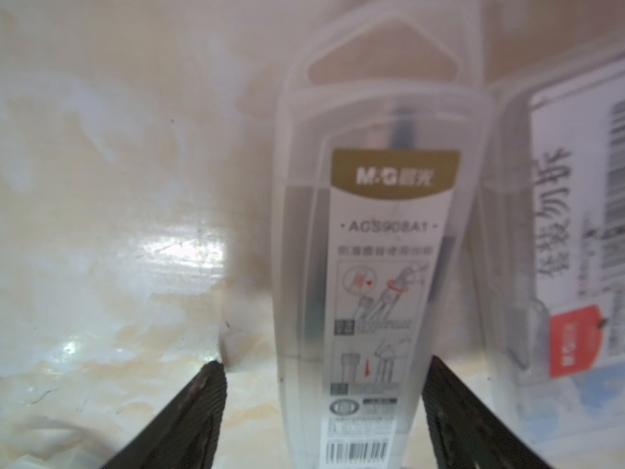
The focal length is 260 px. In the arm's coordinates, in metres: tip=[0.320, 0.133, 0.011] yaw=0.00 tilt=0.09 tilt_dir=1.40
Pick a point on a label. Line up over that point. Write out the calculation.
Label: pixel (612, 121)
Going straight down, the gripper lands at: (325, 366)
Gap right in the image ≈ 0.057 m
Gap up in the image ≈ 0.082 m
Image right, in the arm's axes = (cos(yaw), sin(yaw)) = (cos(0.00), sin(0.00)) = (1.000, 0.000)
Image up, in the arm's axes = (-sin(yaw), cos(yaw)) = (0.000, 1.000)
Move = gap right · image right + gap up · image up = 0.057 · (1.000, 0.000) + 0.082 · (0.000, 1.000) = (0.057, 0.082) m
Target = tip + move = (0.320, 0.133) + (0.057, 0.082) = (0.377, 0.215) m
Length of the move = √(0.057² + 0.082²) = 0.100 m
Lined up already (within 0.02 m)? 0.100 ≥ 0.02, so no
